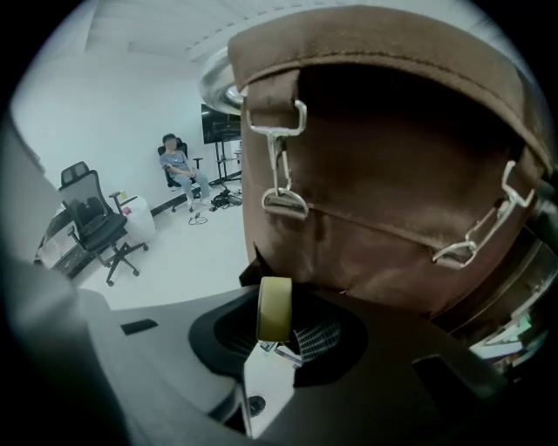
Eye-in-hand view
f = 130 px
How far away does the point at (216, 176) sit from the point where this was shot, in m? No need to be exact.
The camera is 2.9 m from the point at (216, 176).
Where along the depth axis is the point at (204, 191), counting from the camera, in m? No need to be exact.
The point at (204, 191) sits about 2.2 m away.
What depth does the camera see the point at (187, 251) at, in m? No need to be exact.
Close to 1.4 m.
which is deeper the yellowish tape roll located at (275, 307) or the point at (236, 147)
The point at (236, 147) is the farther one.
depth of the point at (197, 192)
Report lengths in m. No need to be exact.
It's roughly 2.3 m from the lens.
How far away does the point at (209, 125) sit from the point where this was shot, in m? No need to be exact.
Approximately 2.2 m.
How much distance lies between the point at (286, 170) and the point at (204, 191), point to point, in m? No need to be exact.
Somewhere around 2.6 m.
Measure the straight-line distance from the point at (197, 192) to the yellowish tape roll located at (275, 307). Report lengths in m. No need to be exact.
Close to 2.8 m.
